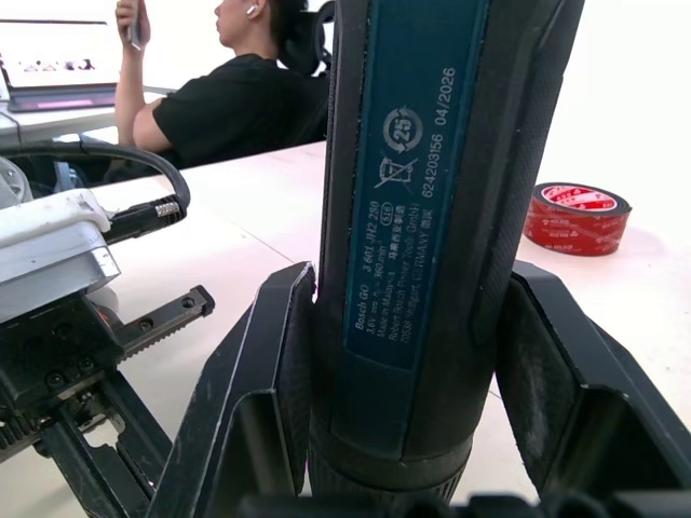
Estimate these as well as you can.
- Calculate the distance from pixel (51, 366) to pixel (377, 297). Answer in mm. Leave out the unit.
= 117
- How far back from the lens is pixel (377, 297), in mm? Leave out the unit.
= 69
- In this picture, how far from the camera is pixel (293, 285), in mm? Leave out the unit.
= 78
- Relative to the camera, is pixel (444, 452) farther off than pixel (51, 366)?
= no
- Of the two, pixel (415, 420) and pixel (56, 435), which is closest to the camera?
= pixel (415, 420)
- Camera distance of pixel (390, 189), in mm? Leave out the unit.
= 63
